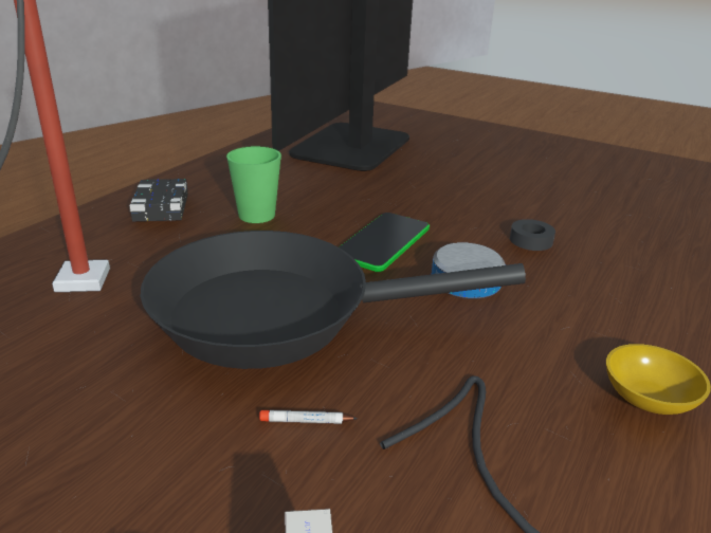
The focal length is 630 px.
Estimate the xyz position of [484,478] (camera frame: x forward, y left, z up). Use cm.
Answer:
(50.5, -10.2, -16.9)

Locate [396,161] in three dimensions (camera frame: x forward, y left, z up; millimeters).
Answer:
(1143, -74, 190)

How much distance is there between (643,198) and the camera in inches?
40.49

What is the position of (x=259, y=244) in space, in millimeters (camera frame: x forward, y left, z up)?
(779, 119, 27)

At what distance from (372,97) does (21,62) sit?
27.18 inches

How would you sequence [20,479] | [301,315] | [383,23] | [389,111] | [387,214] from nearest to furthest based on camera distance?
1. [20,479]
2. [301,315]
3. [387,214]
4. [383,23]
5. [389,111]

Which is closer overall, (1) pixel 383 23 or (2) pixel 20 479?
(2) pixel 20 479

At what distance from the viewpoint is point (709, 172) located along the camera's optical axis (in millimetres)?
1139

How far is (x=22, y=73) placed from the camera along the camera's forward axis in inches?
22.69

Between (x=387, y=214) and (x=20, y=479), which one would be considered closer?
(x=20, y=479)

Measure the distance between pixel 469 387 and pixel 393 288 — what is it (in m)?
0.135

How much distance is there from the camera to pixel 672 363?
619 millimetres

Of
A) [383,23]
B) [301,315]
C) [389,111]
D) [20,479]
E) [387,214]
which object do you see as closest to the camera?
[20,479]

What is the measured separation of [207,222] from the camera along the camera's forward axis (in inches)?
35.38

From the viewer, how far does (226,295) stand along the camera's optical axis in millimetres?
725

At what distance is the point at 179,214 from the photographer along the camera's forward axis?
0.896 m

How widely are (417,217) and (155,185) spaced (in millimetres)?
397

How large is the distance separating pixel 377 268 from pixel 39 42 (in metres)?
0.442

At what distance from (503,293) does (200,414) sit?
38.5cm

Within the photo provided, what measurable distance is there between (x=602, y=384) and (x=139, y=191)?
67.2cm

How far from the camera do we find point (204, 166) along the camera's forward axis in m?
1.091

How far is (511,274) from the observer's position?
26.05 inches
